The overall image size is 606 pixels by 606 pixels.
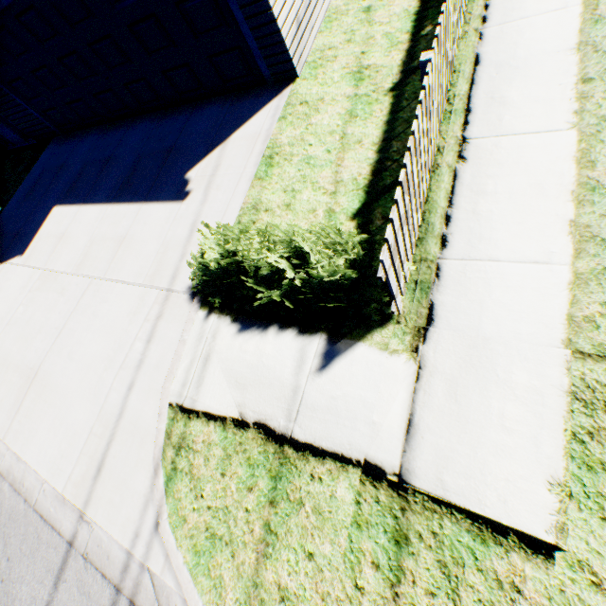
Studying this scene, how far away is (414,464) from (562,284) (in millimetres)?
2219

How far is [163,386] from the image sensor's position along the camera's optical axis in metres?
4.31

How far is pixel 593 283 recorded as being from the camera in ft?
9.20

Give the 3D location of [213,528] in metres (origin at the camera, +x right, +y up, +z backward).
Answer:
(-0.97, -2.44, -3.27)

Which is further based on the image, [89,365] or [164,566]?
[89,365]

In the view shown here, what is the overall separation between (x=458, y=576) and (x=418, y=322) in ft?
7.03

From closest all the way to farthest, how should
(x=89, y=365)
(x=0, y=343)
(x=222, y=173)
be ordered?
(x=89, y=365) < (x=222, y=173) < (x=0, y=343)

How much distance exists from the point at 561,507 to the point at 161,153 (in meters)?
8.92

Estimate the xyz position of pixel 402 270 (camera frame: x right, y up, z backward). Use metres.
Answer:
(1.08, 0.35, -3.28)

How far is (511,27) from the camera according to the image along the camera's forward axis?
4.40 metres

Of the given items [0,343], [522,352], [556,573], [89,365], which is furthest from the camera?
[0,343]

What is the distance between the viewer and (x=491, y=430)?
268 cm

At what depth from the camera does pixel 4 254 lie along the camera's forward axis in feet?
28.0

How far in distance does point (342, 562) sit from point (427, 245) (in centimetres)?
333

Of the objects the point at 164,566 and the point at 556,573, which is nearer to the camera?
the point at 556,573

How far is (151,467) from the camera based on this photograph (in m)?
3.93

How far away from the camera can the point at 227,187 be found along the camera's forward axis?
5.72 m

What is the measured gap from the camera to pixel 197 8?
18.4 feet

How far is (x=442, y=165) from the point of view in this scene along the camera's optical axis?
3.94 meters

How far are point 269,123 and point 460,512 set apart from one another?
6.64 m

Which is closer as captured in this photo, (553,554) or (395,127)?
(553,554)

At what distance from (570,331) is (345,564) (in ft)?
9.54

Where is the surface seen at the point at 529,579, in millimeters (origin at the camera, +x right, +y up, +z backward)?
(1678, -2049, -2242)
